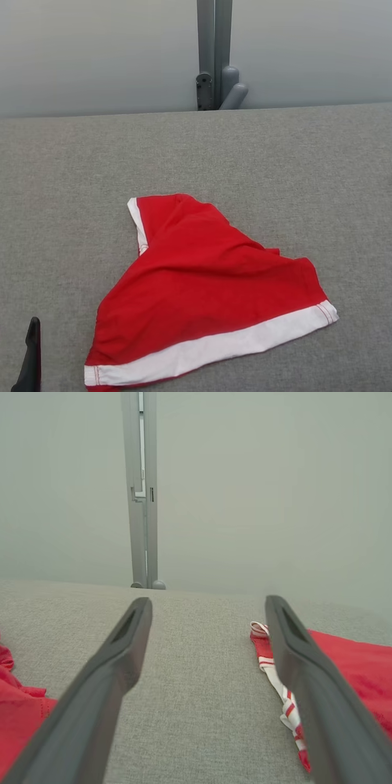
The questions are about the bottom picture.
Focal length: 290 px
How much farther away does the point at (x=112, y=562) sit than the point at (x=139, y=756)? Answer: 23.0 inches
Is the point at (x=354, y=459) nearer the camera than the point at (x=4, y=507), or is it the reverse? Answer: the point at (x=354, y=459)
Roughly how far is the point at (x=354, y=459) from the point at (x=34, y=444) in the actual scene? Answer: 30.2 inches
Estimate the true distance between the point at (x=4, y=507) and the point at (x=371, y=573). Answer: 39.9 inches
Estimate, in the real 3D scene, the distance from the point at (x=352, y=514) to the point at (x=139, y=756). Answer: 28.3 inches
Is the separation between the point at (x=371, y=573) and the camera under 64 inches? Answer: yes
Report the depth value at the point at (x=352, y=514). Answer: 27.9 inches
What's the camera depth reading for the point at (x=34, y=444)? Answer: 27.1 inches
